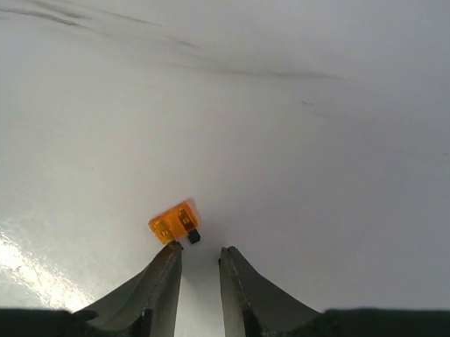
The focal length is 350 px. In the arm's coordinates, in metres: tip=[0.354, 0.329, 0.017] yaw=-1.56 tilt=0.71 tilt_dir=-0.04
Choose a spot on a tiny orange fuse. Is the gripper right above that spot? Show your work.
Tiny orange fuse: at (178, 222)
Going straight down, the gripper lands at: (193, 251)
Offset right in the image ≈ -0.007 m
Offset up in the image ≈ 0.013 m
Image right, in the arm's axes = (cos(yaw), sin(yaw)) = (cos(-1.56), sin(-1.56)) = (0.011, -1.000)
Image up, in the arm's axes = (-sin(yaw), cos(yaw)) = (1.000, 0.011)
Move = offset right × image right + offset up × image up = -0.007 × (0.011, -1.000) + 0.013 × (1.000, 0.011) = (0.013, 0.007) m
New position = tip + move = (0.354, 0.329) + (0.013, 0.007) = (0.367, 0.336) m
Length of the move = √(0.013² + 0.007²) = 0.015 m
Lined up (within 0.02 m)? 0.015 < 0.02, so yes
